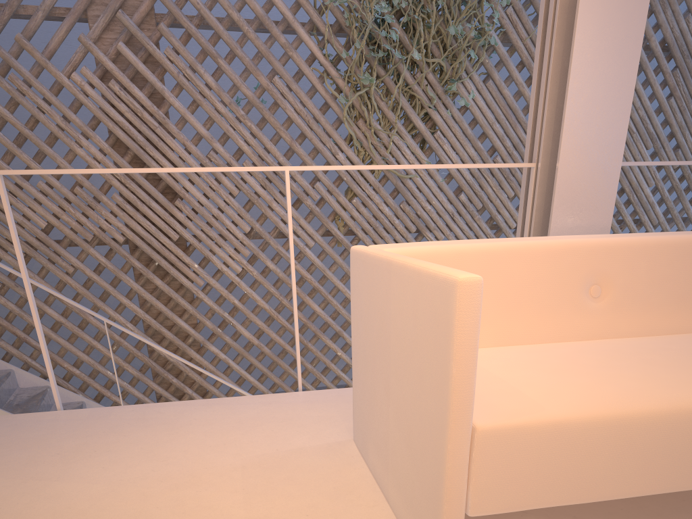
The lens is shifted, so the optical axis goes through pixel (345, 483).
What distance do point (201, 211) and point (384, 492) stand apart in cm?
204

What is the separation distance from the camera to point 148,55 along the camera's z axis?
2.17 meters

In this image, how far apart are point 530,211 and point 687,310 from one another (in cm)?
53

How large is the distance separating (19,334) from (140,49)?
48.3 inches

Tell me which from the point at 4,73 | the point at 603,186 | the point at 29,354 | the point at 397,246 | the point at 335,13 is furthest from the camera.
the point at 29,354

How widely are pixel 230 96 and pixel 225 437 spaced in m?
1.88

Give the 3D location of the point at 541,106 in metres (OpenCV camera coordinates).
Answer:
(0.43, -0.82, 1.21)

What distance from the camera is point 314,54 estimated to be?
228 centimetres

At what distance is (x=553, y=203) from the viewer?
121cm

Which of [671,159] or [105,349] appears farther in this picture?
[671,159]

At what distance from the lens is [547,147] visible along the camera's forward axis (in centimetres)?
123

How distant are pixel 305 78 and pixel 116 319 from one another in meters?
2.23

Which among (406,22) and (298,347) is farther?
(406,22)

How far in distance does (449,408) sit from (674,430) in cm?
27

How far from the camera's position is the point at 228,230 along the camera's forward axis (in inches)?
98.7

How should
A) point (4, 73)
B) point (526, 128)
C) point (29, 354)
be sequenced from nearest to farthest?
point (4, 73) → point (526, 128) → point (29, 354)

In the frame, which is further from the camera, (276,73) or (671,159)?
(671,159)

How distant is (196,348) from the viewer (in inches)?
107

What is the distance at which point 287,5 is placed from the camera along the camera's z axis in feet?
10.9

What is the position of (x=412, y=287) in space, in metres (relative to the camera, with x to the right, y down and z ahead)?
(0.07, -0.22, 0.63)

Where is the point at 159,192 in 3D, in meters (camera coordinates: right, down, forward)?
(-0.78, -1.21, 2.32)

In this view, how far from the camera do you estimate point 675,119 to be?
2871 millimetres

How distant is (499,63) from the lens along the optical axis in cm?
256
